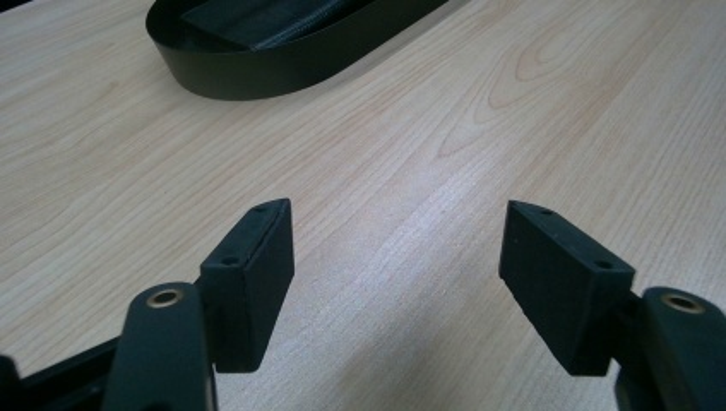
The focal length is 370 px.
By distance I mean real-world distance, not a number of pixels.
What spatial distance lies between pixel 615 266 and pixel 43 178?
26.1cm

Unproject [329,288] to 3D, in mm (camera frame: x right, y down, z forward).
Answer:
(-13, 32, 144)

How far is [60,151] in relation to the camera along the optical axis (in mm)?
217

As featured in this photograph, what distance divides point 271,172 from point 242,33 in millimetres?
109

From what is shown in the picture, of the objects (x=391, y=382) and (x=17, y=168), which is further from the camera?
(x=17, y=168)

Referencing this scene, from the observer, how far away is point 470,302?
13.4 cm

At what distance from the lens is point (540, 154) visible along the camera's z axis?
174mm

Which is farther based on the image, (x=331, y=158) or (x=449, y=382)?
(x=331, y=158)

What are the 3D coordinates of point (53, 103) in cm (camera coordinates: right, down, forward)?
(-21.0, -7.0, 25.1)

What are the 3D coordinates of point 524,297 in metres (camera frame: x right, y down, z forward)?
(0.039, 0.022, 0.089)

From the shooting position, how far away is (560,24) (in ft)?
0.791

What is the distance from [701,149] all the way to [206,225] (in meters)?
0.226

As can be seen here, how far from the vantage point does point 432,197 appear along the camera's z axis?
0.544 ft

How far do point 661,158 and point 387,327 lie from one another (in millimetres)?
144

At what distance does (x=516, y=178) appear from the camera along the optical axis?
0.547 feet

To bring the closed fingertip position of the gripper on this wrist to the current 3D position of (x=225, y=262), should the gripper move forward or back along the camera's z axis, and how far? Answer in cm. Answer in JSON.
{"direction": "back", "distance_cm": 4.2}

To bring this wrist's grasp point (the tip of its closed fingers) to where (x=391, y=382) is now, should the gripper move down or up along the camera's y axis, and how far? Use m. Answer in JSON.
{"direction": "down", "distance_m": 0.050}

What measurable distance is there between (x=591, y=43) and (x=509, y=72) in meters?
0.058

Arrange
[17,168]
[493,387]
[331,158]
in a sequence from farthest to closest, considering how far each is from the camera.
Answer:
[17,168] > [331,158] > [493,387]

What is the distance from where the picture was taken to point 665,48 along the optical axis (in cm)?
21.2

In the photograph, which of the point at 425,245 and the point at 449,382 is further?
the point at 425,245

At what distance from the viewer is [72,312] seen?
0.490ft

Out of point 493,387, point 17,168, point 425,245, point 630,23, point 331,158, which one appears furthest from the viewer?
point 630,23

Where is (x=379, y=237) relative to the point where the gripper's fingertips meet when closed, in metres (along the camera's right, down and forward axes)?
(-0.003, 0.006, 0.043)

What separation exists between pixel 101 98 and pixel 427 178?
227mm

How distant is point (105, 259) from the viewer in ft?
0.538

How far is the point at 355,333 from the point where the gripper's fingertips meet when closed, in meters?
0.044
